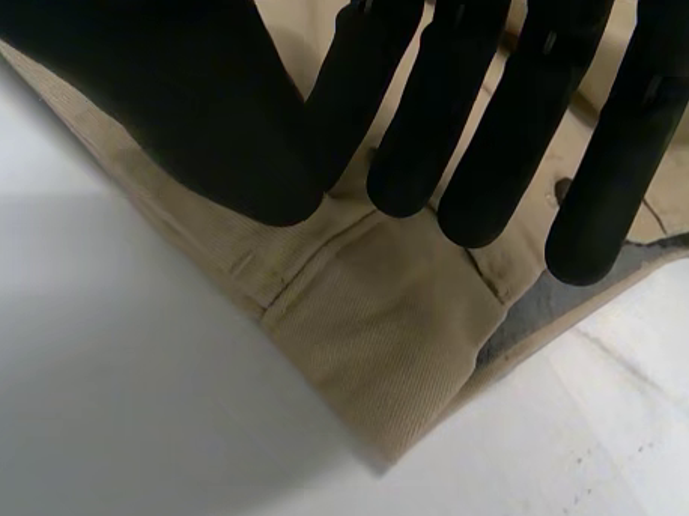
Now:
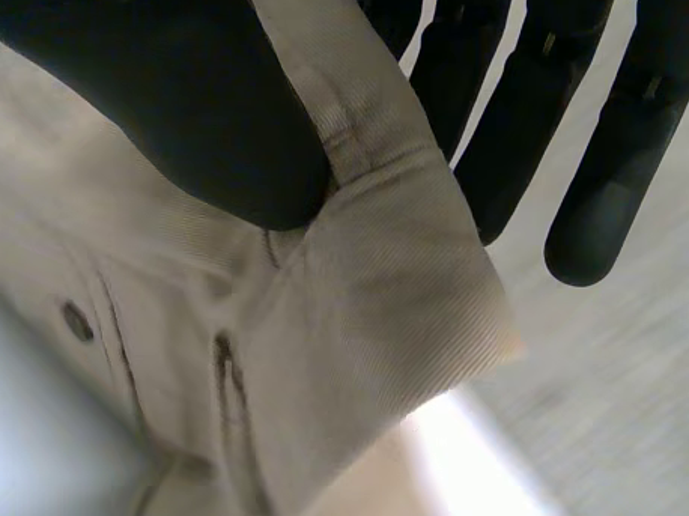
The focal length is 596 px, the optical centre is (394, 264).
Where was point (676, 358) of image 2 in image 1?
out of view
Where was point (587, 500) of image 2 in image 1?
out of view
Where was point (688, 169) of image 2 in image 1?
out of view
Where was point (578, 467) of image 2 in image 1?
out of view
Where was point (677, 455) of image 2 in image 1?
out of view
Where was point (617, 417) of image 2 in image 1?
out of view
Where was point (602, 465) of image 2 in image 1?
out of view
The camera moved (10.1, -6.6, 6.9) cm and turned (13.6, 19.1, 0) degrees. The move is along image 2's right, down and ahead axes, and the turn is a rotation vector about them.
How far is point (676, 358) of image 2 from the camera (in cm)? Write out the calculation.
Same point in image 1: out of view, so can't triangulate
Estimated depth ~ 56.8 cm
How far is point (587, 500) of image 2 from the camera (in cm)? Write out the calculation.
Same point in image 1: out of view, so can't triangulate
Estimated depth ~ 60.0 cm
